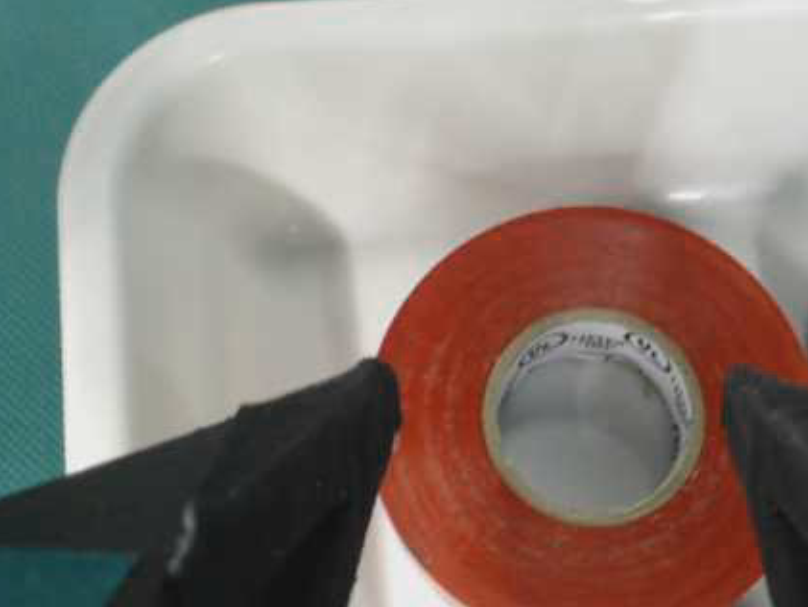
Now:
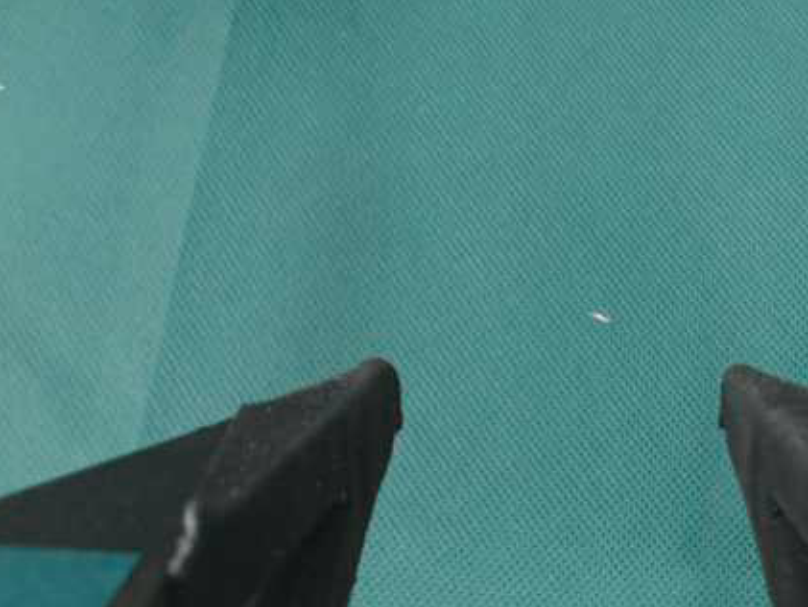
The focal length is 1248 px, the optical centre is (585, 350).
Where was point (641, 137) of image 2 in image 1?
out of view
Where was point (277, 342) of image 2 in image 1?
out of view
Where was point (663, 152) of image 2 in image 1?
out of view
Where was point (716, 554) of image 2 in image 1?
out of view
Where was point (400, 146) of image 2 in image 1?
out of view
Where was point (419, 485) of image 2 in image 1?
out of view
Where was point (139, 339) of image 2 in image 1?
out of view
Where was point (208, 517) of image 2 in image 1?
on the gripper
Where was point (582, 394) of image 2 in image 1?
out of view
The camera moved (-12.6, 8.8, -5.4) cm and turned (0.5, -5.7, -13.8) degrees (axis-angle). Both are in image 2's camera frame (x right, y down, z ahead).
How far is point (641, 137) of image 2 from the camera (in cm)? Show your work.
Same point in image 1: out of view, so can't triangulate
Estimated depth ≈ 26.3 cm
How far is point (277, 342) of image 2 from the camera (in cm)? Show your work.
Same point in image 1: out of view, so can't triangulate
Estimated depth ≈ 24.5 cm
